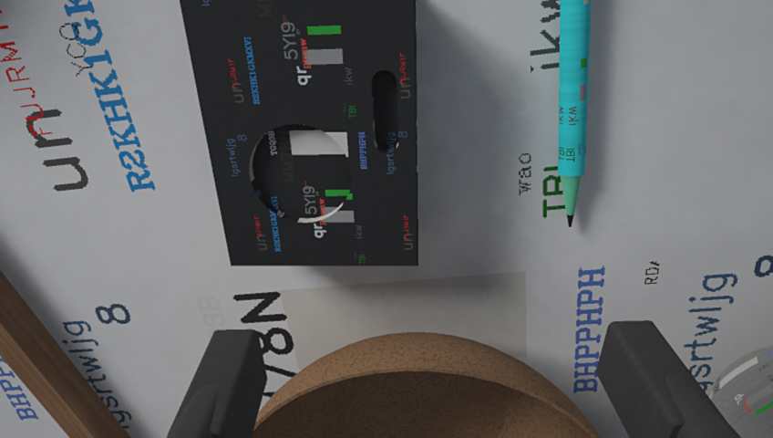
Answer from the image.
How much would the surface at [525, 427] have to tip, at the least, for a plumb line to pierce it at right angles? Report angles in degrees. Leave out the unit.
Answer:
43
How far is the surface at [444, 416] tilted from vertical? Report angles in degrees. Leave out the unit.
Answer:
90
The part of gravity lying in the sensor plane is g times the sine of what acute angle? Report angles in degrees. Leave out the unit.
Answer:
24
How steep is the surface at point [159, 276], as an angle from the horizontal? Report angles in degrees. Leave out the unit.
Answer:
0
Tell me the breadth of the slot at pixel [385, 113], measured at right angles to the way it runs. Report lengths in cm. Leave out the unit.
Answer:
0.9
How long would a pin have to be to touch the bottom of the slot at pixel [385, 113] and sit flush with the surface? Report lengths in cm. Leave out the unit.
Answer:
0.5
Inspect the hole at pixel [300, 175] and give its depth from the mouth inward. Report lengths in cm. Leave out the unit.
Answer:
0.4
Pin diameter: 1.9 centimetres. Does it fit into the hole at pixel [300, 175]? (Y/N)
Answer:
Y
